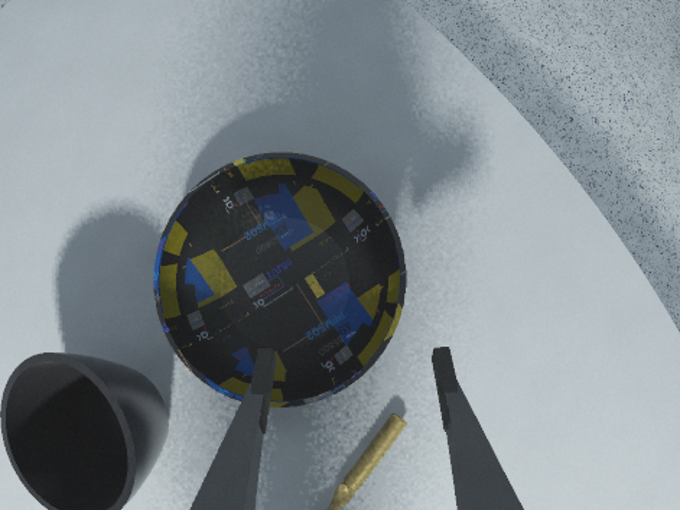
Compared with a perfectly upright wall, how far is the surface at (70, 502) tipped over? 5 deg
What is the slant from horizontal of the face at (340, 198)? 55 deg
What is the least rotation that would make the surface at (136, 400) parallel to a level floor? 83 deg
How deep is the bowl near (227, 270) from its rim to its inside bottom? 3.2 cm
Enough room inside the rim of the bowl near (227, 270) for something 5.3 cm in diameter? yes
